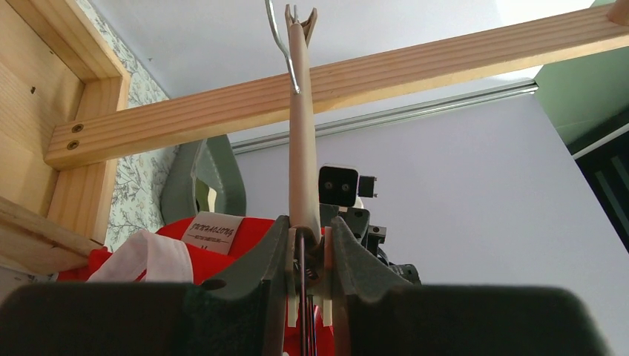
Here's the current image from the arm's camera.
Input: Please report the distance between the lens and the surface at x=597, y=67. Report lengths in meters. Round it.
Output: 1.22 metres
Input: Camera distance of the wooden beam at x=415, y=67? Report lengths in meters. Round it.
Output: 0.29 metres
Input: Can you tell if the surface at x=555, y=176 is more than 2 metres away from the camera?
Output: no
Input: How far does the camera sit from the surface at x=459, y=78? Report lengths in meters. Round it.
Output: 0.29 metres
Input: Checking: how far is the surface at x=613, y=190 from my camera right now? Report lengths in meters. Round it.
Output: 1.77 metres
